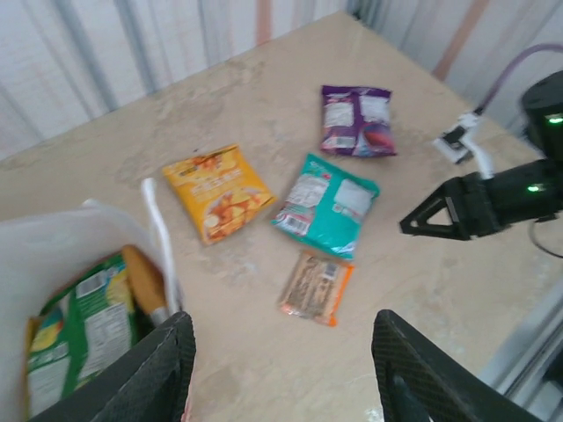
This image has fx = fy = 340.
What's the depth of the green packet @ (76, 338) in this frame?
=> The z-distance from the camera to the green packet @ (76, 338) is 33.5 centimetres.
What's the depth of pixel (367, 316) in this frame?
=> The z-distance from the camera to pixel (367, 316) is 48.1 centimetres.
What's the depth of pixel (318, 374) in this frame?
=> The z-distance from the camera to pixel (318, 374) is 44.0 centimetres.
What's the depth of pixel (180, 40) in this frame?
=> The z-distance from the camera to pixel (180, 40) is 62.1 centimetres.
What's the depth of pixel (224, 341) in this frame?
=> The z-distance from the camera to pixel (224, 341) is 45.3 centimetres.
